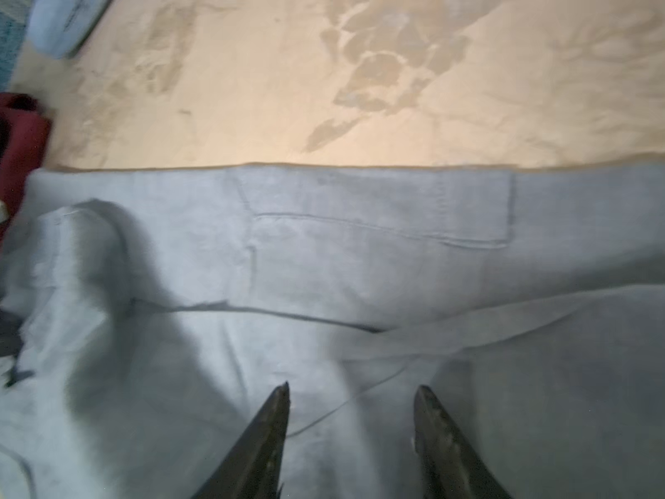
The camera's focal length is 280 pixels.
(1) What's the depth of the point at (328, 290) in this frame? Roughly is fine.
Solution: 13 cm
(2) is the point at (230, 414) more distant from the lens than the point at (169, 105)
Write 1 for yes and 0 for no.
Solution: 0
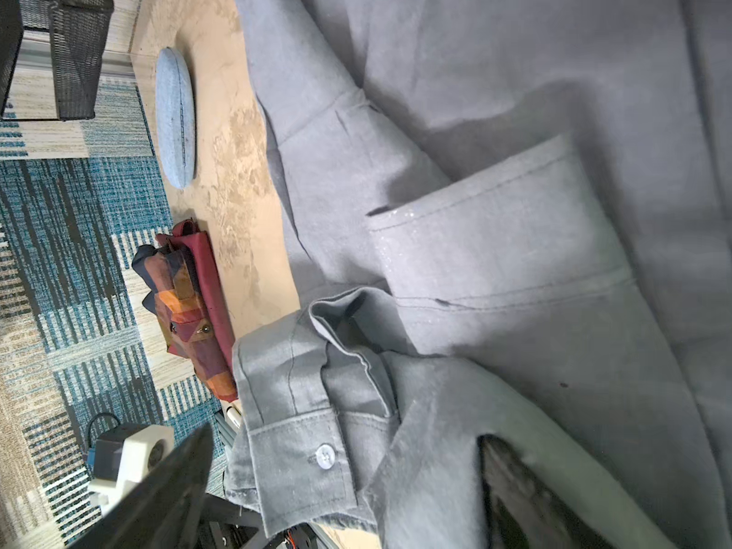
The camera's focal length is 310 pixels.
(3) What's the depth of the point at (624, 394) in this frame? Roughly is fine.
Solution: 12 cm
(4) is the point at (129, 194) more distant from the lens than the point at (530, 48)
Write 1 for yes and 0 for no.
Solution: 1
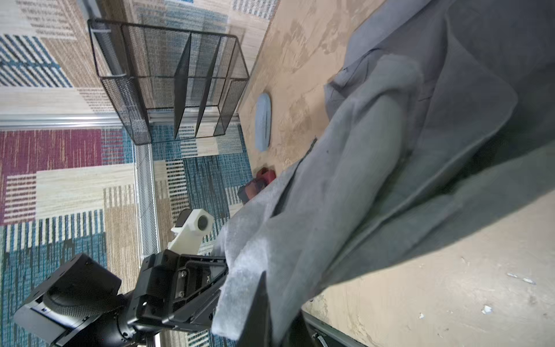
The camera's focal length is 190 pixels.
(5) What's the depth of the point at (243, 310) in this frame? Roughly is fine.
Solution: 10 cm
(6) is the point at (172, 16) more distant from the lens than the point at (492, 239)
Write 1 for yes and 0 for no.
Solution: 1
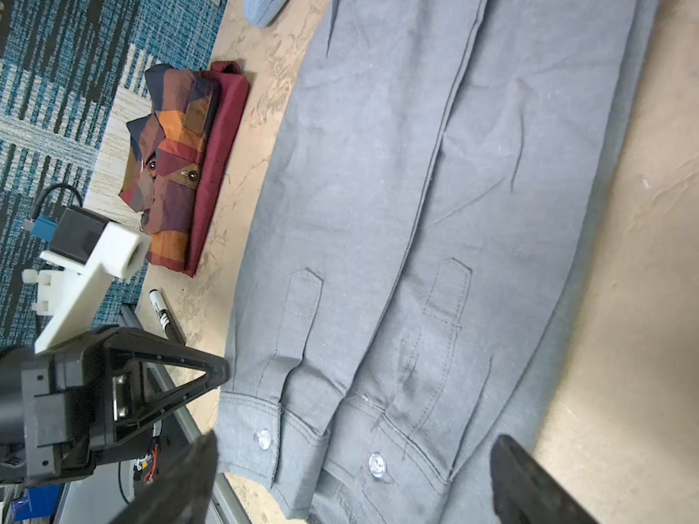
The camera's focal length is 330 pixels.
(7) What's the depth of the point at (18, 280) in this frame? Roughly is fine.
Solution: 56 cm
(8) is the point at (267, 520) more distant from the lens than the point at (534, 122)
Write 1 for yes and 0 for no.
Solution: 1
